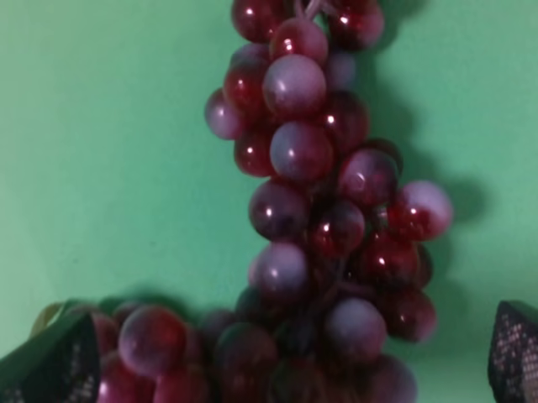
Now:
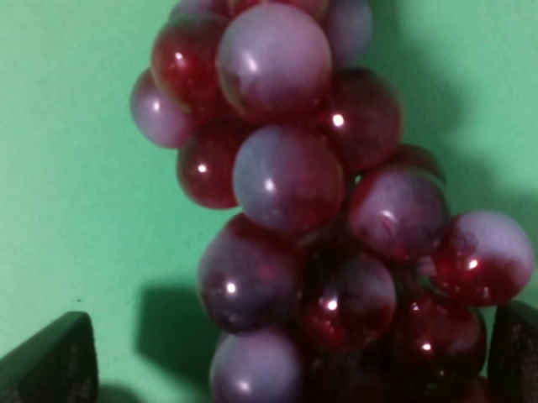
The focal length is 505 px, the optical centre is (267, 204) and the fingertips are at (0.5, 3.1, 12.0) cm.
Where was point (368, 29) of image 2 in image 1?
[352, 72]
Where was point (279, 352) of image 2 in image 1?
[294, 254]
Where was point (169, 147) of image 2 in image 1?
[228, 139]
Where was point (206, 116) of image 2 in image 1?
[253, 119]
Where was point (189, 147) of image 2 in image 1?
[242, 138]
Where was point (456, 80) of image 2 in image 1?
[411, 105]
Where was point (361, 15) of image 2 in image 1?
[348, 64]
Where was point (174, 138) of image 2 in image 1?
[232, 133]
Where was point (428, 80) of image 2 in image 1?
[394, 104]
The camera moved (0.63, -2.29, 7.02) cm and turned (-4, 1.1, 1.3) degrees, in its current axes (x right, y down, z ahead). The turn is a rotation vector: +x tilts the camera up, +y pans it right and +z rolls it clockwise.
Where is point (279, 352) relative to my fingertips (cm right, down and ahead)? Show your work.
In image 1: (294, 254)
Lens distortion: small
Without the rotation = (294, 254) rotated by (4, -1.1, -1.3) degrees = (285, 218)
Parallax in y = 218 − 352 = -134 px
Pixels from centre = 218 − 204 = 14 px
Depth = (focal length × move down − pixels from centre × move ahead) / parallax = (505 × (-2.29) − 14 × 7.02) / (-134) = (-1156.45 − 98.28) / (-134) = -1254.73 / (-134) = 9.4 cm
Right of the camera = (x − centre x) × depth / focal length = (279 − 267) × 9.4 / 505 = 0.2 cm
Down from the camera = (y − centre y) × depth / focal length = (352 − 204) × 9.4 / 505 = 2.8 cm
Offset = (right, down, depth) − fingertips = (0.2, 2.8, 9.4) − (0.5, 3.1, 12.0) = (-0.3, -0.3, -2.6) cm
Would closing now pinch that exact spot? maybe
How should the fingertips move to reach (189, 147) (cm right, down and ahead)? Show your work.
In image 1: (242, 138)
Lens distortion: small
Without the rotation = (242, 138) rotated by (4, -1.1, -1.3) degrees = (230, 102)
Parallax in y = 102 − 147 = -45 px
Pixels from centre = 102 − 204 = -102 px
Depth = (focal length × move down − pixels from centre × move ahead) / parallax = (505 × (-2.29) − (-102) × 7.02) / (-45) = (-1156.45 − (-716.04)) / (-45) = -440.41 / (-45) = 9.8 cm
Right of the camera = (x − centre x) × depth / focal length = (189 − 267) × 9.8 / 505 = -1.5 cm
Down from the camera = (y − centre y) × depth / focal length = (147 − 204) × 9.8 / 505 = -1.1 cm
Offset = (right, down, depth) − fingertips = (-1.5, -1.1, 9.8) − (0.5, 3.1, 12.0) = (-2.0, -4.2, -2.2) cm
Would closing now pinch that exact spot? no
